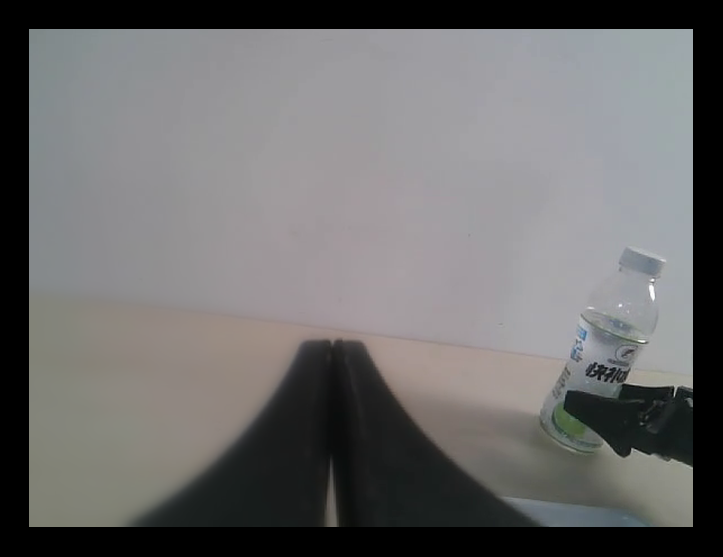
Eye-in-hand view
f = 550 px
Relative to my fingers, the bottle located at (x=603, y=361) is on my right.
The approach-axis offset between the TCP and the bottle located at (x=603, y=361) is 0.317 m.
